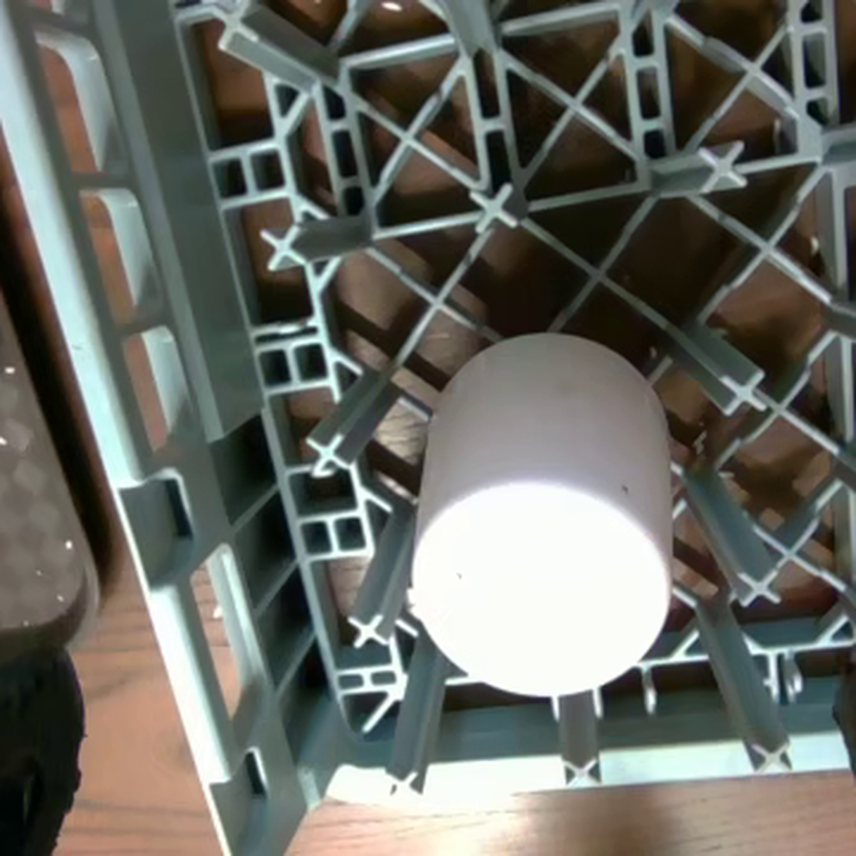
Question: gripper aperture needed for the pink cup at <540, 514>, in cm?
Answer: The pink cup at <540, 514> is approximately 5.7 cm in width.

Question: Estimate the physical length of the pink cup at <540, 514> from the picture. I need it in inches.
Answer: A ruler laid along the pink cup at <540, 514> would read about 3.7 in.

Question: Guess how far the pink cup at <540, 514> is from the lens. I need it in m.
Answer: Measured from the camera, the pink cup at <540, 514> is 0.163 m away.

